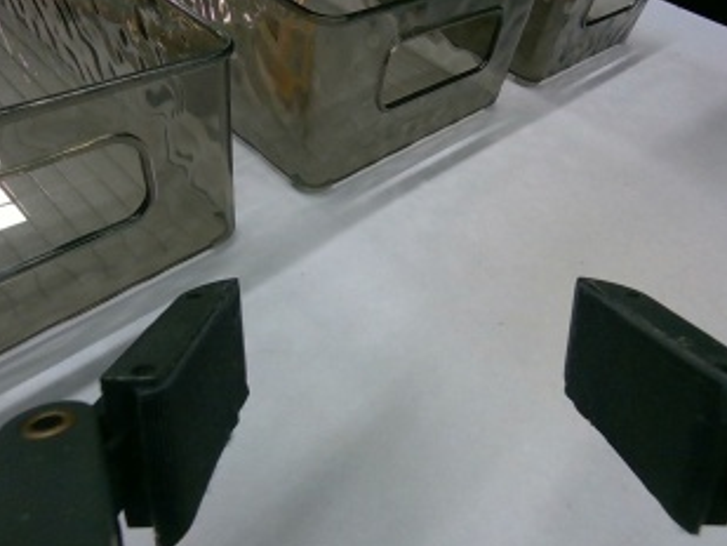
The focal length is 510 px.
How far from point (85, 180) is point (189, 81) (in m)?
0.09

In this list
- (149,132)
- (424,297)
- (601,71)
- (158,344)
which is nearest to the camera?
(158,344)

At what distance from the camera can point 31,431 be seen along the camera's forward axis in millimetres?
62

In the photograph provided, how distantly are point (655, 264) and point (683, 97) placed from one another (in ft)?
0.62

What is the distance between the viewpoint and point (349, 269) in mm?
201

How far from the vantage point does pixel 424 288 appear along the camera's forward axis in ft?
0.66

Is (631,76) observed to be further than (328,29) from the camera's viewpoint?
Yes

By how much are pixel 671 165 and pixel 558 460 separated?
209 mm

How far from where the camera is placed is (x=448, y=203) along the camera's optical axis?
0.776 feet

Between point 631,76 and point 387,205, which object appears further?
point 631,76

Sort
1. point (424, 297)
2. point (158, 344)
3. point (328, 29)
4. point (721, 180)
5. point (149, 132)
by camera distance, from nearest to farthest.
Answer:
point (158, 344) < point (149, 132) < point (328, 29) < point (424, 297) < point (721, 180)

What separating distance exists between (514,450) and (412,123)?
15.6cm

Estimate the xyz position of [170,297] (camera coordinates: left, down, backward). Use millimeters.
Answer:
(67, 9, -179)

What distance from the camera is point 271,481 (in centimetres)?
14.3

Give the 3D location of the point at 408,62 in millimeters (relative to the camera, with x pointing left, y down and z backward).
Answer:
(-27, -130, -314)

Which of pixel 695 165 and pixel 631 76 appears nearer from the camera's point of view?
pixel 695 165

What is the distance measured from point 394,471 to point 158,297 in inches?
3.88

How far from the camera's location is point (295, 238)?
20.7cm

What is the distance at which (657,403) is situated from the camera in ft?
0.25

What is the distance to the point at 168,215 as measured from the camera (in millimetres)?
169

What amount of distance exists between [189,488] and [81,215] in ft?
0.51

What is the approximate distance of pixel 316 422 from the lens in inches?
6.19

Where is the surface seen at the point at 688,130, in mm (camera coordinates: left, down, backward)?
(-204, -90, -319)
